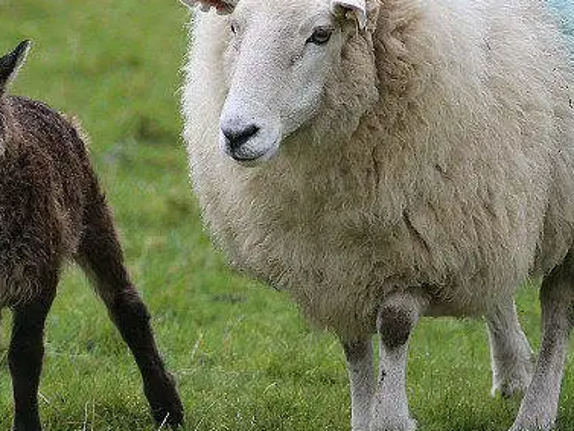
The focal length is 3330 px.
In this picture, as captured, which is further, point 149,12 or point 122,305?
point 149,12

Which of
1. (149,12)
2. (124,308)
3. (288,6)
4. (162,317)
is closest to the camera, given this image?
(288,6)

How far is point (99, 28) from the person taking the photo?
1087 inches

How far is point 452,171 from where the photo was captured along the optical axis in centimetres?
1201

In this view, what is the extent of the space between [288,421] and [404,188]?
2.36m

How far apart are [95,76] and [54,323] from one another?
9.49m

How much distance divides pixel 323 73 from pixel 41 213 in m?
1.45

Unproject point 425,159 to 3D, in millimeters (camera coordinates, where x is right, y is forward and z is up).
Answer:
(495, 11902, 201)

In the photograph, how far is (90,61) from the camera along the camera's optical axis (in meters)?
25.9

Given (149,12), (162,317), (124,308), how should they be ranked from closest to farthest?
(124,308) < (162,317) < (149,12)

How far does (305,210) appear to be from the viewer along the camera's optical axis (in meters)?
12.1

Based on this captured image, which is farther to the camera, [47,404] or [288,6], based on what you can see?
[47,404]

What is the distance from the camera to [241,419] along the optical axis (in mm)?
13808

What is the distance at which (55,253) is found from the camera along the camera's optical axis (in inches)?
486

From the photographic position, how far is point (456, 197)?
12.0 m

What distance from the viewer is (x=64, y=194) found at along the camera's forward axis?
12.8 m

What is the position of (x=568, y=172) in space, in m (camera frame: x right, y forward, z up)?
(1.09, 12.85, 0.16)

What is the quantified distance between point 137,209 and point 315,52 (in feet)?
30.0

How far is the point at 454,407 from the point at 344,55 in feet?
10.6

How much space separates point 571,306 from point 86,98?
10.7m

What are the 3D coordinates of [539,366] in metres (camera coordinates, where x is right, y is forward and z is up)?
(1.07, 14.18, -0.64)

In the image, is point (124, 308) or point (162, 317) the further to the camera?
point (162, 317)

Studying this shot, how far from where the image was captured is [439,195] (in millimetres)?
11959
